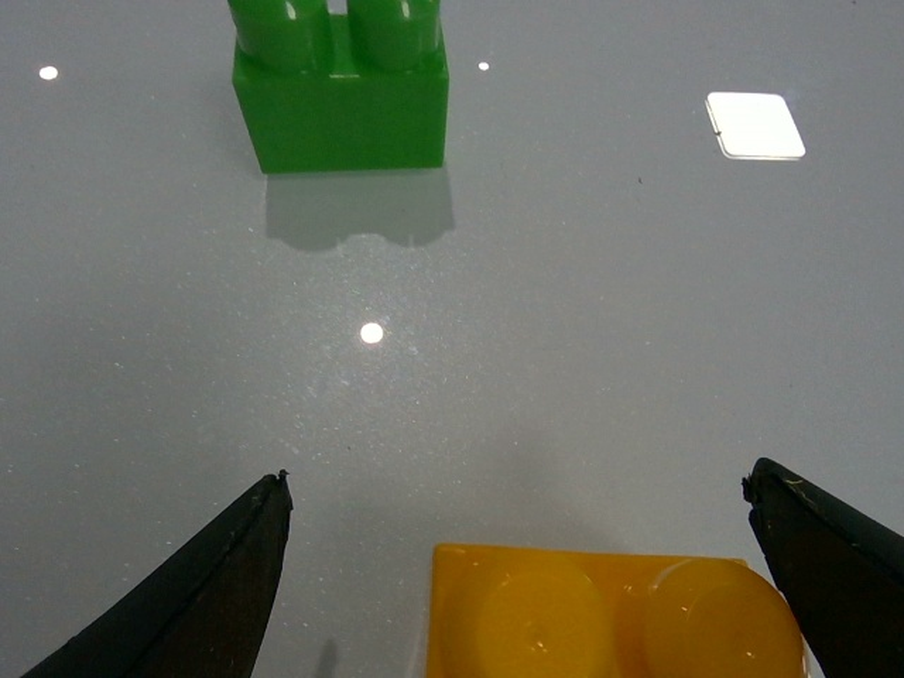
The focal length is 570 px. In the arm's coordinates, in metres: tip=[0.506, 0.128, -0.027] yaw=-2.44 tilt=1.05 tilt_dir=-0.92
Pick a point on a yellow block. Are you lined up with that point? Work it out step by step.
Yellow block: at (516, 613)
Spot straight below the gripper: (465, 532)
Error right in the image ≈ 0.001 m
Error up in the image ≈ -0.024 m
Image right, in the arm's axes = (cos(yaw), sin(yaw)) = (cos(-2.44), sin(-2.44)) = (-0.764, -0.645)
Image up, in the arm's axes = (-sin(yaw), cos(yaw)) = (0.645, -0.764)
Move = error right * image right + error up * image up = 0.001 * (-0.764, -0.645) + (-0.024) * (0.645, -0.764) = (-0.016, 0.018) m
New position = tip + move = (0.506, 0.128) + (-0.016, 0.018) = (0.490, 0.146) m
Length of the move = sqrt((-0.016)^2 + 0.018^2) = 0.024 m
Lined up (within 0.02 m)? 0.024 >= 0.02, so no
